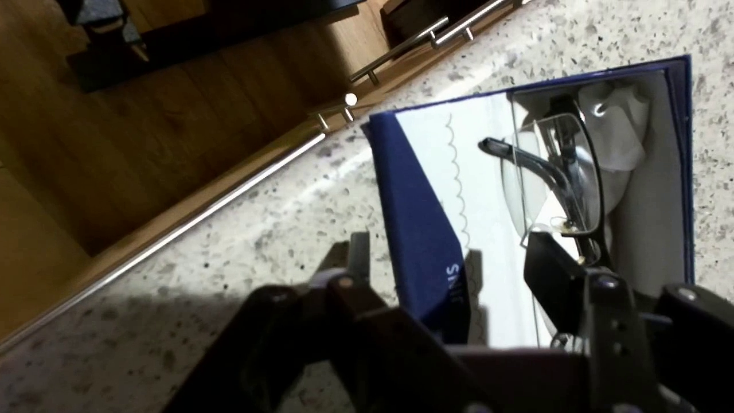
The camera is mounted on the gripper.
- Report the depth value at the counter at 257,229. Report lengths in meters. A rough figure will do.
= 0.18
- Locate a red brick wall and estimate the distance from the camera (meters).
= Not in view.
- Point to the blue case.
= 487,200
